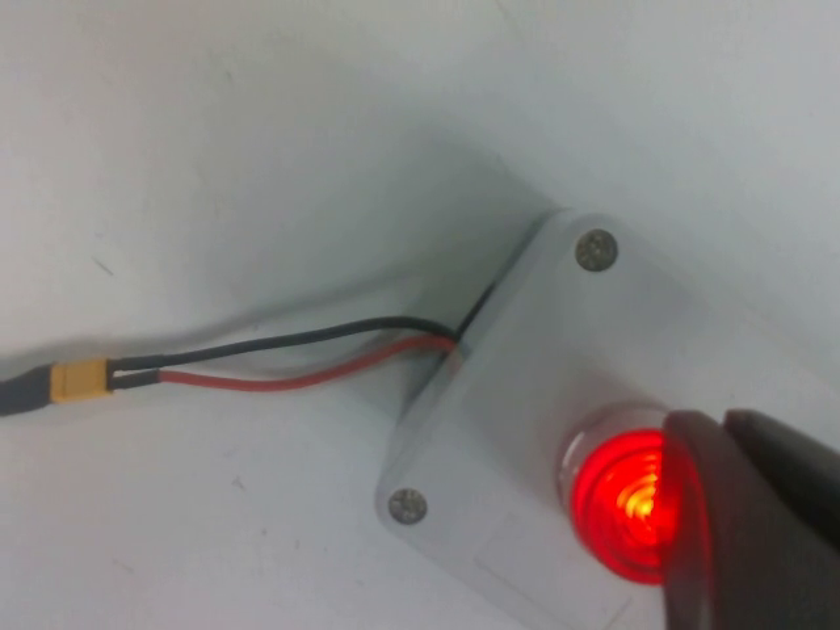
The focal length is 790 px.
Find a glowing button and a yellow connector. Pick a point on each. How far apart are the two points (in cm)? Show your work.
Glowing button: at (617, 504), depth: about 13.2 cm
Yellow connector: at (79, 381), depth: about 21.7 cm
Offset in the image plane: about 12.5 cm
Depth offset = 21.7 - 13.2 = 8.5 cm
Straight-line distance = sqrt(offset in the image plane^2 + depth offset^2) = sqrt(12.5^2 + 8.5^2) = 15.1 cm
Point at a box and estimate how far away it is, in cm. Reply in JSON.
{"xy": [519, 381], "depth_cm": 14.2}
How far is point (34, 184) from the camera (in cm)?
21.5
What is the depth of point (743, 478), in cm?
8.1
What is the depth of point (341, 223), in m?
0.209
